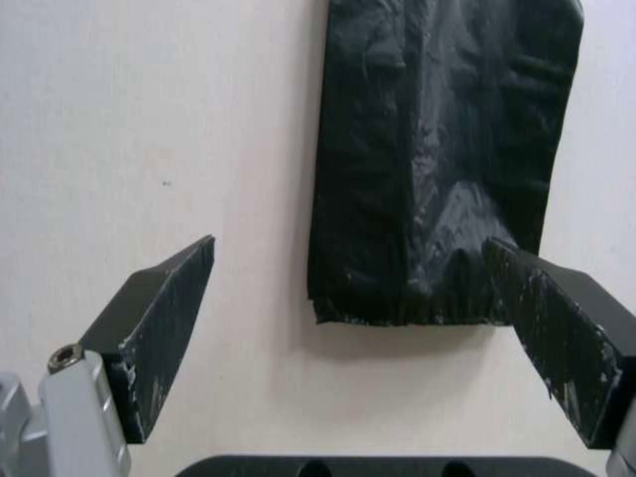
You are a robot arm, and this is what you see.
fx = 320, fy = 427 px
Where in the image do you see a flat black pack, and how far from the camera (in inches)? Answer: (x=437, y=165), 14 inches
